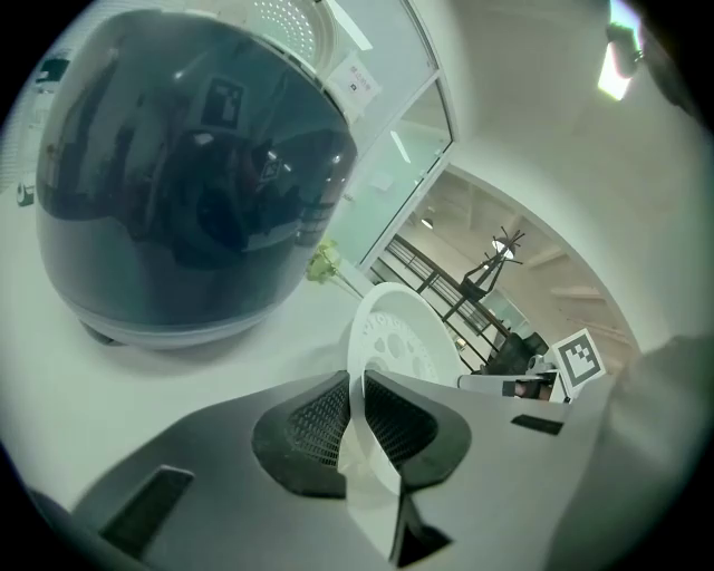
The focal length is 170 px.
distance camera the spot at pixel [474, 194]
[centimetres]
288.0 centimetres

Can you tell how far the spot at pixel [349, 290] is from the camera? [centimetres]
43.7 centimetres

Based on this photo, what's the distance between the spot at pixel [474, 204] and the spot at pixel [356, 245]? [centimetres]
317.5 centimetres

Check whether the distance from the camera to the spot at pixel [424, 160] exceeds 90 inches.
No

